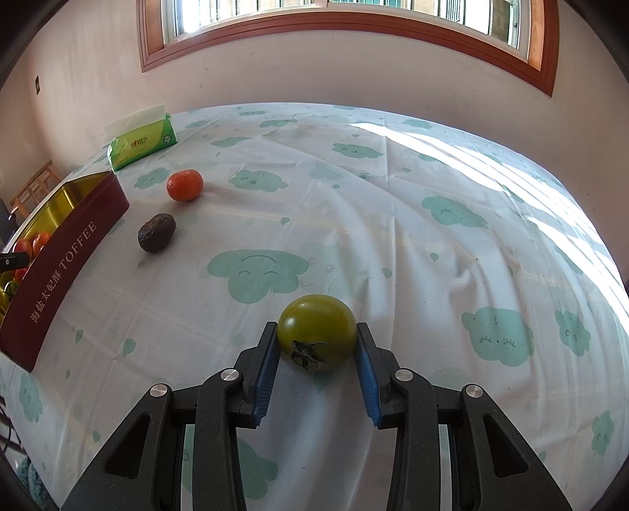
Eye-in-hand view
Prompt: In the wrist camera image, does the round green tomato at (317,325) need to be moved right or left to be at the dark wrinkled fruit at (156,233)?
Response: left

Prompt: Is the round green tomato at (317,325) less than 0.016 m wide from edge to edge? Yes or no?
Response: no

Prompt: Would a robot that picked up the dark wrinkled fruit at (156,233) and carried it to the round green tomato at (317,325) need to move it farther from the camera or closer to the camera?
Response: closer

Prompt: In screen terms, is the dark wrinkled fruit at (156,233) up or down from the round green tomato at (317,325)?
Response: up

